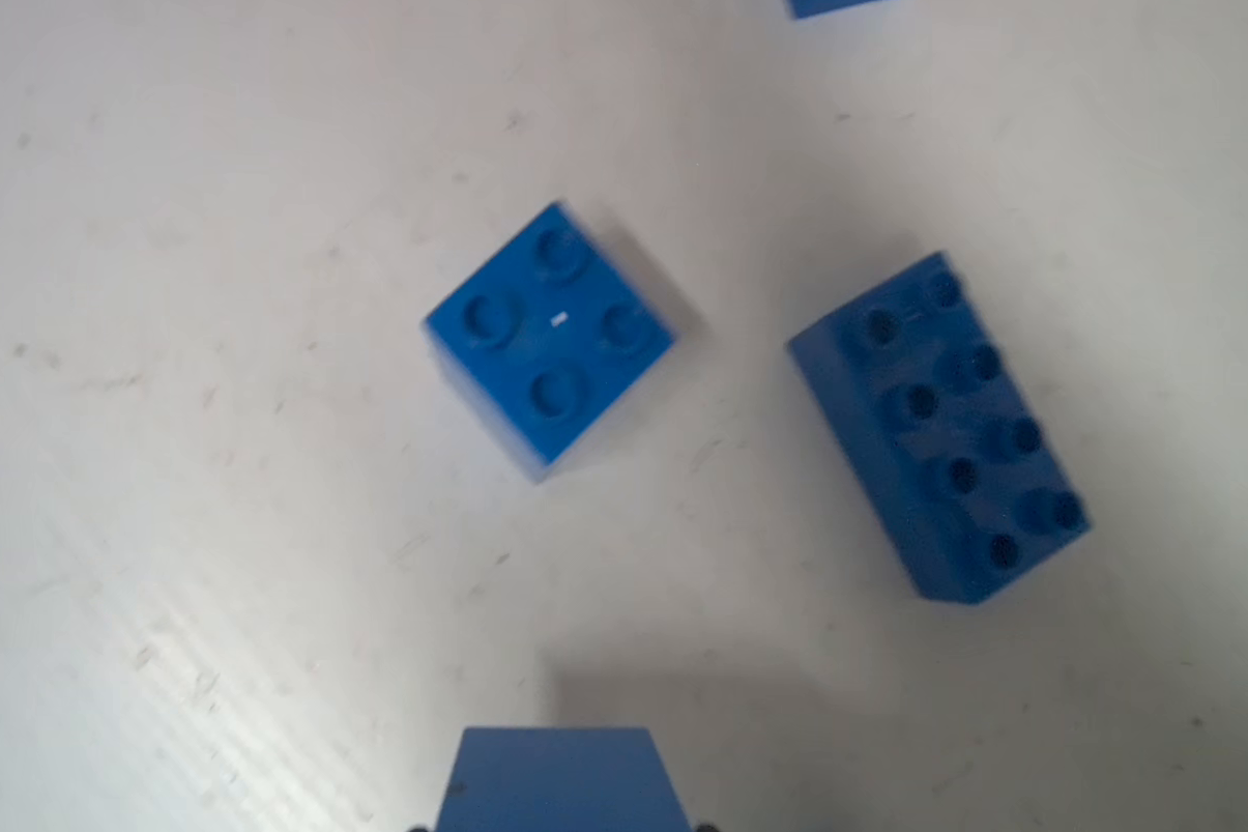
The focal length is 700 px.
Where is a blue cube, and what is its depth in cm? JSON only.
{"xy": [548, 338], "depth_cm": 11.8}
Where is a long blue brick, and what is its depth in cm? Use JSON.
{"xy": [939, 429], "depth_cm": 14.5}
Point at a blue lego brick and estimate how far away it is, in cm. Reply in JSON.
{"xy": [557, 811], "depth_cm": 8.7}
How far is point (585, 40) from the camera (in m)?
0.17
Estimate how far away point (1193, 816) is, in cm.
16.1
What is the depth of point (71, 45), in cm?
15.3
